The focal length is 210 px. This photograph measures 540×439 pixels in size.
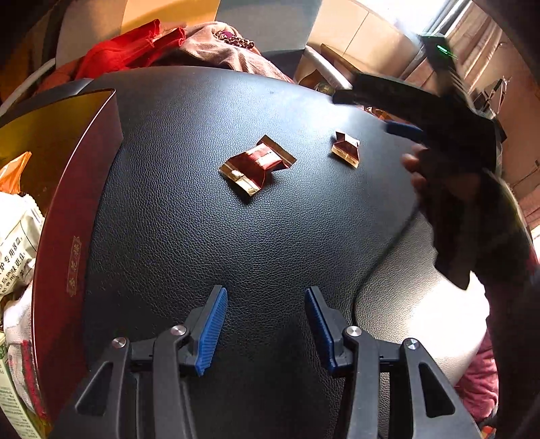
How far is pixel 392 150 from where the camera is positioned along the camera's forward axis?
308mm

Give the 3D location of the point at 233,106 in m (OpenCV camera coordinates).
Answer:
(-0.039, -0.156, 0.213)

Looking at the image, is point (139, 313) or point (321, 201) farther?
point (321, 201)

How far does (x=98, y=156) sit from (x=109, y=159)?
0.023 meters

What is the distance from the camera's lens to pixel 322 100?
300 mm

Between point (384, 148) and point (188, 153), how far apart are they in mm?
319

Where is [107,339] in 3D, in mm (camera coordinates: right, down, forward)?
(-97, 63, 88)

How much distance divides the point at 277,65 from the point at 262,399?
0.939 meters

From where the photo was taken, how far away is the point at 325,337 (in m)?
0.075

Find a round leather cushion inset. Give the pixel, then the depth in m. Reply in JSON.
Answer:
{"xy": [415, 304], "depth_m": 0.174}

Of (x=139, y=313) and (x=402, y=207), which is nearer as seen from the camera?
(x=139, y=313)

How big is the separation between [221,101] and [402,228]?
0.892 ft

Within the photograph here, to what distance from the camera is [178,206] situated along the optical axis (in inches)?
5.54

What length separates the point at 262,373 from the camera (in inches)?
4.36

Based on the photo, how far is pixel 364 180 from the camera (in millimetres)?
228

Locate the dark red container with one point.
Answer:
(74, 216)

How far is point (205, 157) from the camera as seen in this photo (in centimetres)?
16.7

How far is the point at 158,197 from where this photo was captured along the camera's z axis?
13.8 centimetres

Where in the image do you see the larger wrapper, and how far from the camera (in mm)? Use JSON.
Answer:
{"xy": [257, 164], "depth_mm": 163}

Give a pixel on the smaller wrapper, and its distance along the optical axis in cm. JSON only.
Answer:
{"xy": [345, 149], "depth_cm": 22.4}

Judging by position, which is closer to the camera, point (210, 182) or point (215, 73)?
point (210, 182)
